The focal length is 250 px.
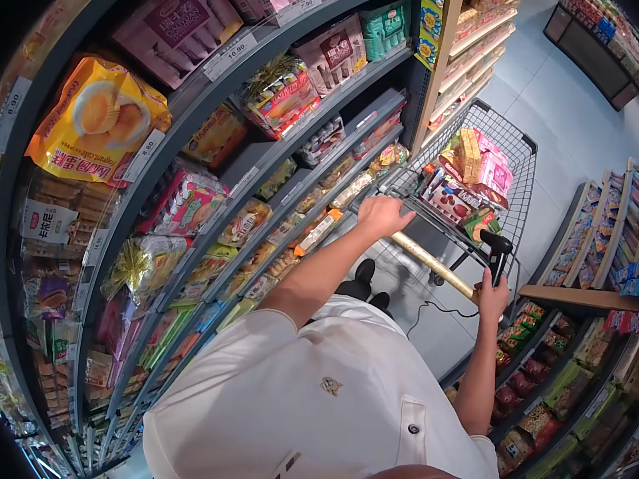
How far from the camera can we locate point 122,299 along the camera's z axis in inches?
20.73

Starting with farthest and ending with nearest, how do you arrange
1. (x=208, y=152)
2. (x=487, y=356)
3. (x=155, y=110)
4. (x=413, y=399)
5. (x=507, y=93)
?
1. (x=507, y=93)
2. (x=208, y=152)
3. (x=487, y=356)
4. (x=155, y=110)
5. (x=413, y=399)

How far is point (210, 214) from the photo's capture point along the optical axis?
577 mm

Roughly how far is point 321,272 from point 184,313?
75.2 centimetres

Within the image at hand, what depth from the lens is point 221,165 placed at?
2.095 feet

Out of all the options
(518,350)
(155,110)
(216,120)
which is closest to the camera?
(155,110)

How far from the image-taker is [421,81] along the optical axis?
714 mm

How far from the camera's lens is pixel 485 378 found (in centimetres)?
34.7

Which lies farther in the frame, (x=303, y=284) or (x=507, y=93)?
(x=507, y=93)

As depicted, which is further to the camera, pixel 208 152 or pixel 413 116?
pixel 413 116

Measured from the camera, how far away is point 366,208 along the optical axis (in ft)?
1.73

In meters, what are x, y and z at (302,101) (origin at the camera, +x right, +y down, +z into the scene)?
(-0.046, -0.333, 0.525)

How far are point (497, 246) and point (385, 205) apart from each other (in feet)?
0.94

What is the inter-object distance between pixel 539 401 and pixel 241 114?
1428 millimetres

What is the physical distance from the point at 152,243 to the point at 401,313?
4.342ft

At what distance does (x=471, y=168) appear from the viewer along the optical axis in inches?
30.08

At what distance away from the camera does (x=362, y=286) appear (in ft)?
4.29

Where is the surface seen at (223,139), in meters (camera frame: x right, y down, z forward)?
(-0.254, -0.266, 0.575)

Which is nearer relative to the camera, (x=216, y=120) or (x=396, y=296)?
(x=216, y=120)

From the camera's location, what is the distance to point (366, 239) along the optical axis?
19.54 inches

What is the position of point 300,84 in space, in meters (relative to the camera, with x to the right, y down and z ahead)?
(-0.045, -0.340, 0.458)

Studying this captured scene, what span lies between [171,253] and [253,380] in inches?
18.26

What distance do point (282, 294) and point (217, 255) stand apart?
0.50m
